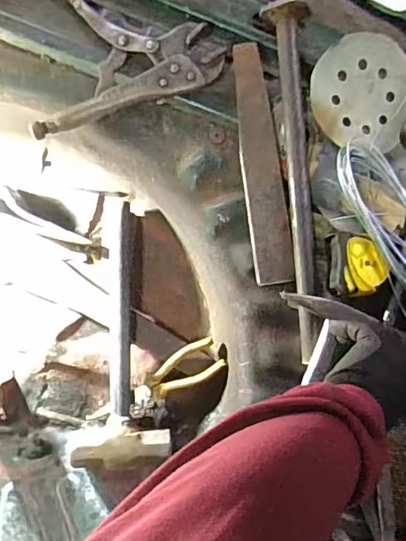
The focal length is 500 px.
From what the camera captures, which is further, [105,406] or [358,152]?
[105,406]

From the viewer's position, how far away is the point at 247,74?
58.3 cm

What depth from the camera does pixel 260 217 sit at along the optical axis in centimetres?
56.6

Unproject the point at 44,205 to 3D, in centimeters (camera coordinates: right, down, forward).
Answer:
(-20.9, -8.0, 73.0)

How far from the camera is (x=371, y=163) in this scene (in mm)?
553

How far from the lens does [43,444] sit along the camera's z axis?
670mm

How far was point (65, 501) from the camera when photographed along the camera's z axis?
2.174ft

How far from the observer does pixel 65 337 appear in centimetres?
68.6

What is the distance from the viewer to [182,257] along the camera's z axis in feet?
2.296

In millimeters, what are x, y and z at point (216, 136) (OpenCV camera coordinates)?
(18, -143, 597)

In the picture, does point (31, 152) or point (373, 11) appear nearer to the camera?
point (31, 152)

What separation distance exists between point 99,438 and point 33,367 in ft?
0.411

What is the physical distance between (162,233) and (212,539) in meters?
0.536

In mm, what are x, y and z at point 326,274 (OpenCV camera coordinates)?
(137, 6, 552)

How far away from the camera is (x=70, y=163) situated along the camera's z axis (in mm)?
715

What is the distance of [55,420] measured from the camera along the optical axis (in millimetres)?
667

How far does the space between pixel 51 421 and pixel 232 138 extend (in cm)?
42.3

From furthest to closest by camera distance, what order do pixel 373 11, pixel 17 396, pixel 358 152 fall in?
1. pixel 373 11
2. pixel 17 396
3. pixel 358 152

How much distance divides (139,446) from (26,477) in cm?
17.0

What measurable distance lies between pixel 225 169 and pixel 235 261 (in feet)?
0.331

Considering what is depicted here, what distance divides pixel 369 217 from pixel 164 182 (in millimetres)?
226

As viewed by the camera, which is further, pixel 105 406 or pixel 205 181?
pixel 105 406

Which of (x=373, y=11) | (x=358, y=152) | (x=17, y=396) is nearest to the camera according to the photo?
(x=358, y=152)
